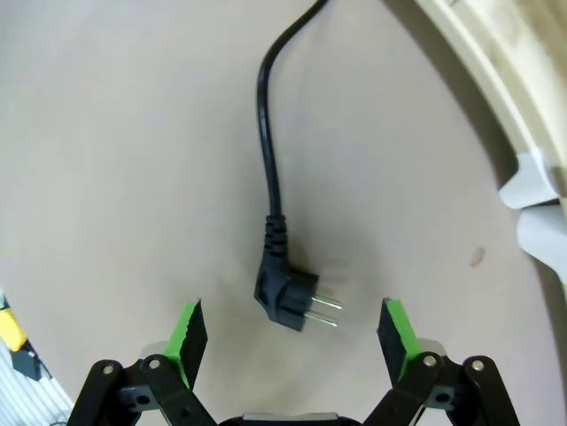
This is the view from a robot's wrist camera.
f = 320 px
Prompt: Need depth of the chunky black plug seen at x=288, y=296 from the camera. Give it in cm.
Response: The depth is 18 cm.

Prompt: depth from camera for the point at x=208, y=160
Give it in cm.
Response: Depth: 20 cm.

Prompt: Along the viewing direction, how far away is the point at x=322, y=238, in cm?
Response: Its depth is about 21 cm.

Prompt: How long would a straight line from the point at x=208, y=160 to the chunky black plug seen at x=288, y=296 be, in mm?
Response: roughly 99 mm

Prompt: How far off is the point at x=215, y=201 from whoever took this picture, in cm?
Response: 20 cm.

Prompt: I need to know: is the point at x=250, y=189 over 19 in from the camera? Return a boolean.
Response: False

